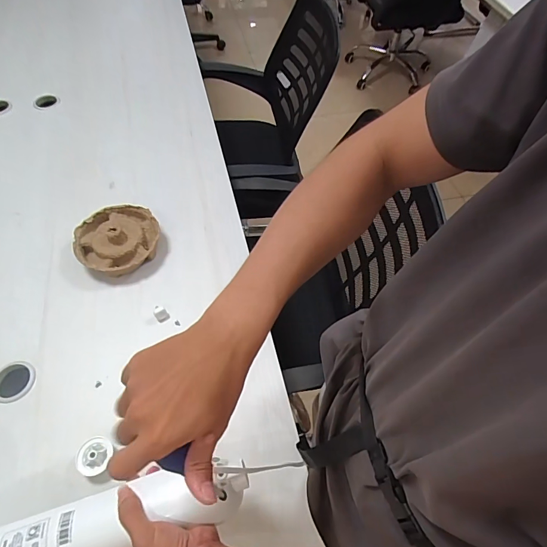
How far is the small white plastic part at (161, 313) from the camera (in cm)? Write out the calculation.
Edges: (155, 306), (165, 321)
Actual size ≈ 3.3 cm
Apparent size = √((165 - 155)² + (321 - 306)²) = 18 px
Focal length ≈ 370 px
Distance = focal length · actual size / apparent size = 370 · 3.3 / 18 = 67.8 cm
